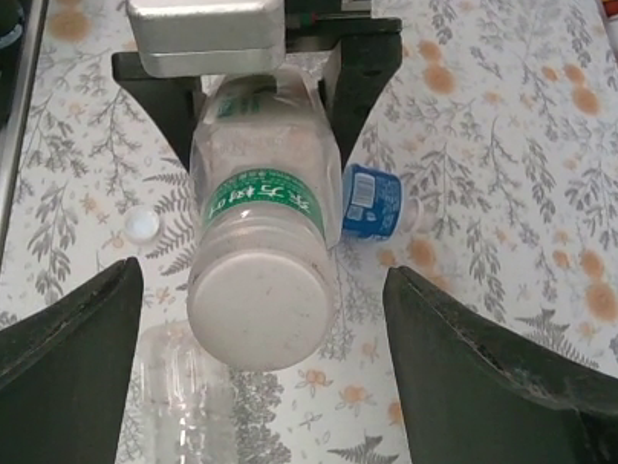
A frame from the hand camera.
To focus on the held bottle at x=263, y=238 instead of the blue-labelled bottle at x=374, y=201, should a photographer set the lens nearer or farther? nearer
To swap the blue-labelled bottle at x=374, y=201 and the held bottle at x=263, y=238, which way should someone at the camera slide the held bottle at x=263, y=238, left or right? right
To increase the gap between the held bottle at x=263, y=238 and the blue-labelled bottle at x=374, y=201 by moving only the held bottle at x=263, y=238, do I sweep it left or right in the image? left
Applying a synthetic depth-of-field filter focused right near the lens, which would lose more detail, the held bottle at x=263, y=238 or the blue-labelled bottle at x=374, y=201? the blue-labelled bottle
